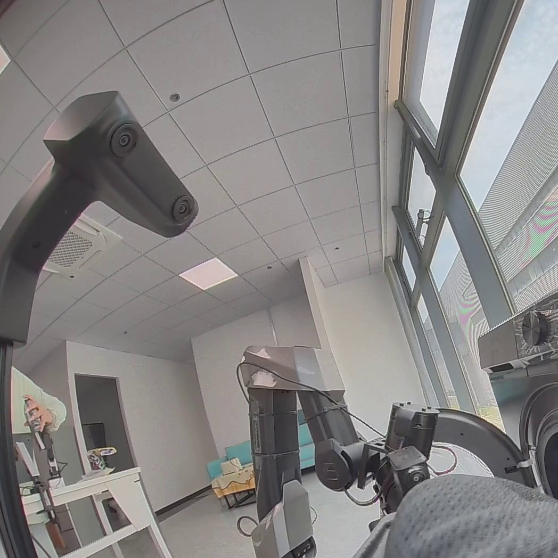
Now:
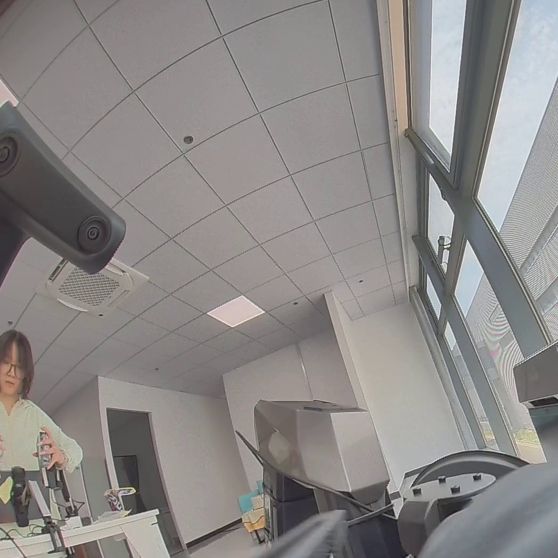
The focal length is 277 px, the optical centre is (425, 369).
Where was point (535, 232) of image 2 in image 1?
[516, 213]
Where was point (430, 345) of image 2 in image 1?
[402, 316]
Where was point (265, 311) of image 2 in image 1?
[239, 274]
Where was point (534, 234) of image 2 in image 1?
[514, 215]
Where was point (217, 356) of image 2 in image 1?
[187, 319]
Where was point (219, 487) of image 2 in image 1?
[187, 454]
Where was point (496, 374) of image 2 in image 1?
[466, 350]
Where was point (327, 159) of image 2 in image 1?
[313, 125]
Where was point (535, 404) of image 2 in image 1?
[494, 371]
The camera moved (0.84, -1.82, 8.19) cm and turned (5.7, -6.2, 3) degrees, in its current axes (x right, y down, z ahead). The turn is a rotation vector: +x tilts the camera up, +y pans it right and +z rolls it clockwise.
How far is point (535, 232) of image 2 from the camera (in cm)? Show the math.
Same point in image 1: (516, 213)
Lens distortion: too large to triangulate
Estimated depth: about 126.0 cm
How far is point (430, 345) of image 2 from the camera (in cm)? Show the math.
Same point in image 1: (402, 316)
Lens distortion: small
Without the rotation = (402, 316) rotated by (-5.7, 6.2, -3) degrees = (430, 345)
Disparity in x = 430 - 430 = 0 px, too small to triangulate
Estimated depth: about 475.7 cm
